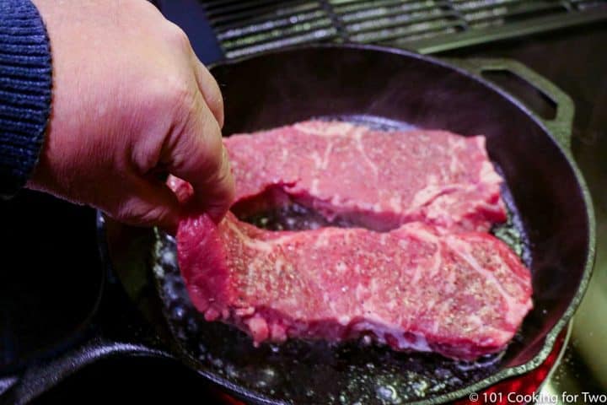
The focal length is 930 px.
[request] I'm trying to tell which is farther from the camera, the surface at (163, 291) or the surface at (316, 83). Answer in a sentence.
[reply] Of the surface at (163, 291) and the surface at (316, 83), the more distant from the viewpoint is the surface at (316, 83).
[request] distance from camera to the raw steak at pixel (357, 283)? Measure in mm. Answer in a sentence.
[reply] The distance between the camera and the raw steak at pixel (357, 283) comes out to 558 mm.
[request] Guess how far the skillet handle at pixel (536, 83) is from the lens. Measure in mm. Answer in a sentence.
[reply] In this image, the depth of the skillet handle at pixel (536, 83) is roughly 635 mm.
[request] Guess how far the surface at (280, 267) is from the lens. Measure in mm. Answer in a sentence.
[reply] From the lens, the surface at (280, 267) is about 563 mm away.
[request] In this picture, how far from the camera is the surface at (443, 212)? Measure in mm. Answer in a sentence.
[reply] The z-distance from the camera to the surface at (443, 212) is 603 mm.
